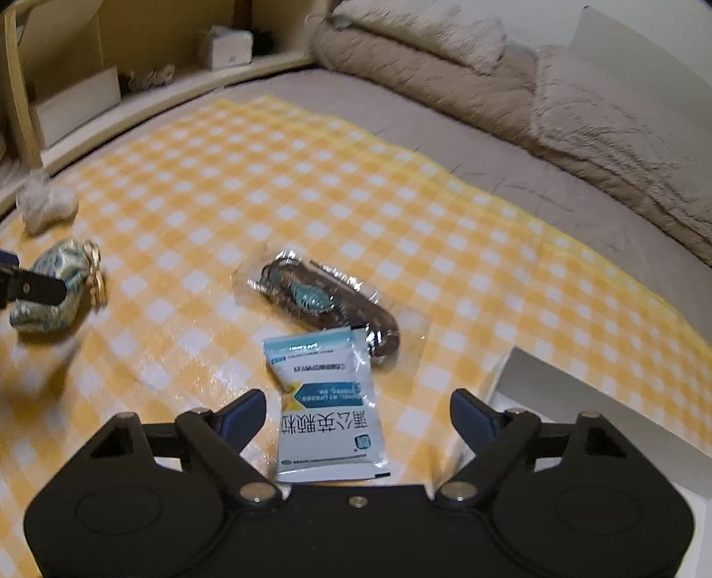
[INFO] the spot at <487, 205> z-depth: 40.0 cm
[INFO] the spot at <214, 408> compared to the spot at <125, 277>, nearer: the spot at <214, 408>
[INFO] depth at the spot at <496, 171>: 48.2 cm
